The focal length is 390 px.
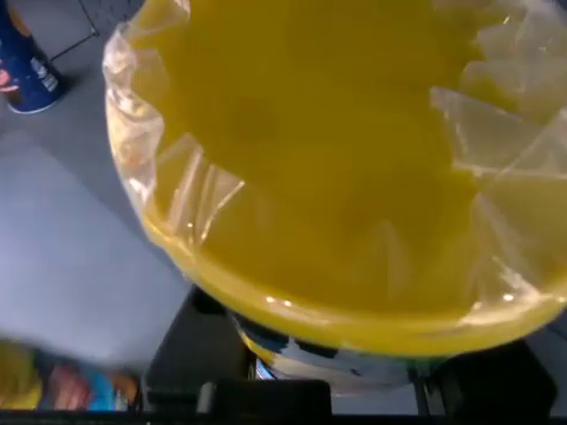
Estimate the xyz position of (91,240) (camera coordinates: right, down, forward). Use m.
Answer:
(-0.173, 0.026, 0.352)

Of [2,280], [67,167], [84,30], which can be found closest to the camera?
[2,280]

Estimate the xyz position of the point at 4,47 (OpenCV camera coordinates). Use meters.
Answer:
(-0.267, -0.158, 0.376)

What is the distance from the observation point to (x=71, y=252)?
1.138 ft

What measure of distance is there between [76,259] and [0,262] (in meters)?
0.07

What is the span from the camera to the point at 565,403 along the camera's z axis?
25.5cm

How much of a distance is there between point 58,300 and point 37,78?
0.801 ft

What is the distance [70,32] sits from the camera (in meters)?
0.52

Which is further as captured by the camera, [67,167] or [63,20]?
[63,20]

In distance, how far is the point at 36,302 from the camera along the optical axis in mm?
323

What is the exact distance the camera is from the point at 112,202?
37.3 centimetres

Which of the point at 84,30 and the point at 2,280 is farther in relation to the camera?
the point at 84,30

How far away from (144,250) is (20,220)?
5.17 inches

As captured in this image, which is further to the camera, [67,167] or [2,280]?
[67,167]

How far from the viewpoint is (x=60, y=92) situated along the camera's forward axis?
1.461 feet

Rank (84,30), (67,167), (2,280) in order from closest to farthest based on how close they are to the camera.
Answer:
(2,280) → (67,167) → (84,30)

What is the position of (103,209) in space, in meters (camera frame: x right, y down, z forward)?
(-0.170, -0.002, 0.369)

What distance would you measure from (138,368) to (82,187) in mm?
194

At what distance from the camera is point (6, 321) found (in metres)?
0.32

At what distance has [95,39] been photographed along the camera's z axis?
0.50 m

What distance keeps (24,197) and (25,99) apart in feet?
0.39

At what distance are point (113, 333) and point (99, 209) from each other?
0.12 metres

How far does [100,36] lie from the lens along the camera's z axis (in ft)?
1.64
